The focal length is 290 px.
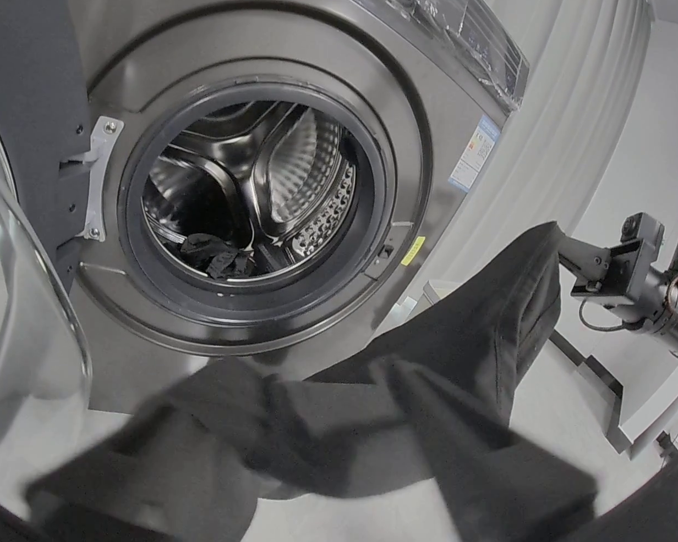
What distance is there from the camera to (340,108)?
261 millimetres

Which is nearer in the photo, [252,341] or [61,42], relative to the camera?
[61,42]

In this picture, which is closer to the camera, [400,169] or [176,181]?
[400,169]

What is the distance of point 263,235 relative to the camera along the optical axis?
66.5 centimetres

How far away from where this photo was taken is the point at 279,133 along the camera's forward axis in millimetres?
518

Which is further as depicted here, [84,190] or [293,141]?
[293,141]

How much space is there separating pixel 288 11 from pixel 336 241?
1.054ft

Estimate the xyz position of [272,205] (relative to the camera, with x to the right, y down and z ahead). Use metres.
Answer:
(-0.152, -0.148, 0.633)

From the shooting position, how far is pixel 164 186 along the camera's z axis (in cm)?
49.9

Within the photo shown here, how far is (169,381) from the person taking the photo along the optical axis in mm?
415

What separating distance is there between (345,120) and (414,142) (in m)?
0.109

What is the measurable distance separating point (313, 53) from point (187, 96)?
0.416ft

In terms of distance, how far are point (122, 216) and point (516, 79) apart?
1.796 feet

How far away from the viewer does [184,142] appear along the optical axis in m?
0.454

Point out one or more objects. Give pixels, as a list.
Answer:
- garment (394, 409)

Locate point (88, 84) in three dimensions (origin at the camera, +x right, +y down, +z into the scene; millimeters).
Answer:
(-206, -145, 148)

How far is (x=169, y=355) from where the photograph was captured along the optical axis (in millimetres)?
383

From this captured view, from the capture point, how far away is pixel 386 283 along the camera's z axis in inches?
18.96
